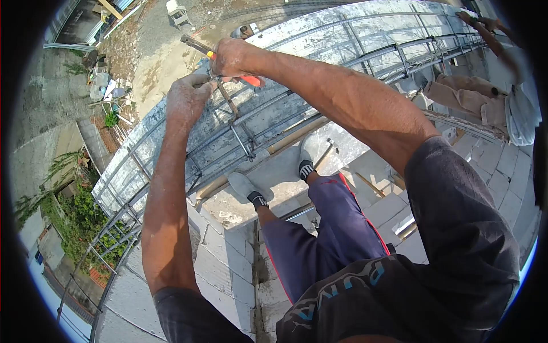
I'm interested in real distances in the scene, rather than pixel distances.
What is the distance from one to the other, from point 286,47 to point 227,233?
3.878 feet

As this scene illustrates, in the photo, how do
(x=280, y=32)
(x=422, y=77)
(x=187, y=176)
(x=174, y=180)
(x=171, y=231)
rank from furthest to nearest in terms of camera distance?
(x=422, y=77)
(x=187, y=176)
(x=280, y=32)
(x=174, y=180)
(x=171, y=231)

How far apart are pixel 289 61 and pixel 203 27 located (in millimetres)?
6845

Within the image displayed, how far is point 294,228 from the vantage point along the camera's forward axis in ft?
2.326

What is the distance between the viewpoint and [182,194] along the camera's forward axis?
23.4 centimetres

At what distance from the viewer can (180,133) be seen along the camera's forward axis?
0.232 metres

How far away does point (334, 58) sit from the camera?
1.172ft

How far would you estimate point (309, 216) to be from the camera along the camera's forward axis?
124.4 centimetres

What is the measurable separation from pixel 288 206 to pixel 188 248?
0.990m

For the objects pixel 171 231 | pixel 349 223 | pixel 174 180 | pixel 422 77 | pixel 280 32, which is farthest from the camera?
pixel 422 77

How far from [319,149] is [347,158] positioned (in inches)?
8.02

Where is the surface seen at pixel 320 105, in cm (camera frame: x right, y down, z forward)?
(5.2, -7.5, 20.3)

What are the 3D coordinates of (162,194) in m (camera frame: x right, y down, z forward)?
(-0.156, 0.038, 0.197)

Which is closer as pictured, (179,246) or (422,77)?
(179,246)

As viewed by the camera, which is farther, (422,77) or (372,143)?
(422,77)

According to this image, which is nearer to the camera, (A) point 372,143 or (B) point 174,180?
(A) point 372,143

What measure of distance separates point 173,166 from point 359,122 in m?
0.250

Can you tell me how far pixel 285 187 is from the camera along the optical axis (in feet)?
3.526

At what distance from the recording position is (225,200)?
1.056 m

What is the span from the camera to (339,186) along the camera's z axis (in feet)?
2.078

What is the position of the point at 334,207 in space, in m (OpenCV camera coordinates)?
(0.186, 0.134, 0.546)

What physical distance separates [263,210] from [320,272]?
0.489 m

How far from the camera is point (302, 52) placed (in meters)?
0.348
